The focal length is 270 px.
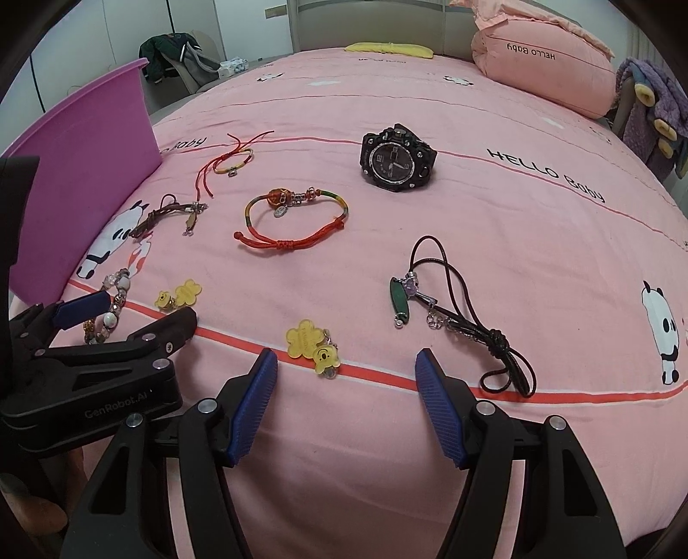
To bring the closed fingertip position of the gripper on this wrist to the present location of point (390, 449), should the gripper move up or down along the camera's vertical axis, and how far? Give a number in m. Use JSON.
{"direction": "down", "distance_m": 0.030}

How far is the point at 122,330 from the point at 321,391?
15.4 centimetres

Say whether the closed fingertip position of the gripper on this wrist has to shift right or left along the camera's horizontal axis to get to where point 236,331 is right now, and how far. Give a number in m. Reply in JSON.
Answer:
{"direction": "left", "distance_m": 0.061}

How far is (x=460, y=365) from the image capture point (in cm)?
11.4

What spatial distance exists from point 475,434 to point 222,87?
1.07 metres

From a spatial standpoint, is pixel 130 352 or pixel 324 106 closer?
pixel 130 352

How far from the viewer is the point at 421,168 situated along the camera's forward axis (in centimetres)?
19.2

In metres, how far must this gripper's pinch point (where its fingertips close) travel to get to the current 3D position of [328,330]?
0.02

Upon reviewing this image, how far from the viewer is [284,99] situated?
0.41 meters

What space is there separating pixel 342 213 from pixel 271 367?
0.12m

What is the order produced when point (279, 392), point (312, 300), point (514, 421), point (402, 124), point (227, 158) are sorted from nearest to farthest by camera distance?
point (514, 421)
point (279, 392)
point (312, 300)
point (227, 158)
point (402, 124)

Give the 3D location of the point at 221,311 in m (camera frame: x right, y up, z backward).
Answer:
(-0.073, -0.010, -0.143)

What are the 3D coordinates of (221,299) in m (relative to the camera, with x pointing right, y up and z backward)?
(-0.075, -0.004, -0.147)

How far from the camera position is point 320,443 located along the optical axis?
0.10m

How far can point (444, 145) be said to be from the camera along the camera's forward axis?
0.25 metres

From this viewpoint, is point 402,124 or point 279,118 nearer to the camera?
point 402,124

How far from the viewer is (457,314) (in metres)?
0.13

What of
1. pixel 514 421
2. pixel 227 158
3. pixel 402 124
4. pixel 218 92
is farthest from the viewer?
pixel 218 92

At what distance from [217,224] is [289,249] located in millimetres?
76

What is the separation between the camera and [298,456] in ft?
0.32

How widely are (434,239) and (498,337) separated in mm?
84

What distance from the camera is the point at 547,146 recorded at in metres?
0.29

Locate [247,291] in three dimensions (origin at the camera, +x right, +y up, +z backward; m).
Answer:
(-0.058, 0.001, -0.149)

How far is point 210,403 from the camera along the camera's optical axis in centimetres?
7.3

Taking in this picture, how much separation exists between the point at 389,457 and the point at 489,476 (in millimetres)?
56

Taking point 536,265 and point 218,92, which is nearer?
point 536,265

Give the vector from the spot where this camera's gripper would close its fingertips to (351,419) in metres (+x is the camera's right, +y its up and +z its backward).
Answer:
(0.001, -0.019, 0.023)
